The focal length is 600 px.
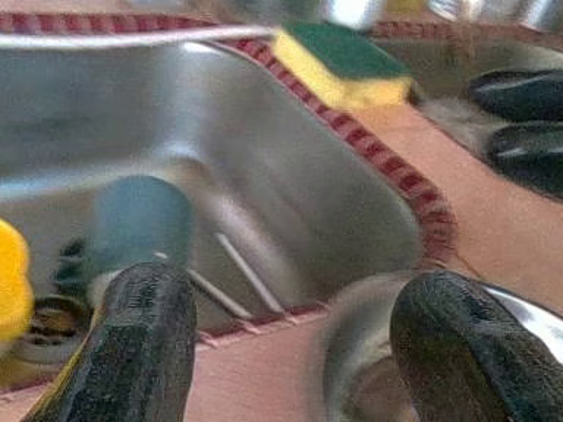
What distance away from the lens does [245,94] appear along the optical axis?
51.4cm

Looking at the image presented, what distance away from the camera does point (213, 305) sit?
0.467m

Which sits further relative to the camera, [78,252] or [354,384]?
[78,252]

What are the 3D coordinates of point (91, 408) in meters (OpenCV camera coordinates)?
(-0.021, 0.022, 0.063)

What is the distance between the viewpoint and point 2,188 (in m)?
0.492

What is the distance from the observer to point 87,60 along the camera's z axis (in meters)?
0.475

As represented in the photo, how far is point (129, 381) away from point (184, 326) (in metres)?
0.025

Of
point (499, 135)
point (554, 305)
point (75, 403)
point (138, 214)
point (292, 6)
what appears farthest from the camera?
point (292, 6)

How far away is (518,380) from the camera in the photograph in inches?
2.78

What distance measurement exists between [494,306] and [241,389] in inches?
5.72

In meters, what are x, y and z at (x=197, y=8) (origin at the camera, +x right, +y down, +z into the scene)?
(-0.077, -0.182, 0.542)

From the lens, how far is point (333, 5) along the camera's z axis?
588 mm

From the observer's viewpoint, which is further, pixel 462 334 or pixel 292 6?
pixel 292 6

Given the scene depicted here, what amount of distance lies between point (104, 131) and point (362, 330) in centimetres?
37.0

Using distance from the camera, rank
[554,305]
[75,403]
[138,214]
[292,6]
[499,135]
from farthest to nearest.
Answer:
[292,6]
[138,214]
[554,305]
[499,135]
[75,403]

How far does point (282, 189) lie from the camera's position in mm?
494

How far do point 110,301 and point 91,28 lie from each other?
43.4cm

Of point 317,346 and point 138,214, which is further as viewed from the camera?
point 138,214

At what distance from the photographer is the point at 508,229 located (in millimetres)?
359

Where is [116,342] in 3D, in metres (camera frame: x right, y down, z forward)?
(-0.022, 0.017, 0.075)

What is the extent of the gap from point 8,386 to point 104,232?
0.229m

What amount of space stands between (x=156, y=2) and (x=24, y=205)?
0.685ft

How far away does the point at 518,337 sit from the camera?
3.11 inches
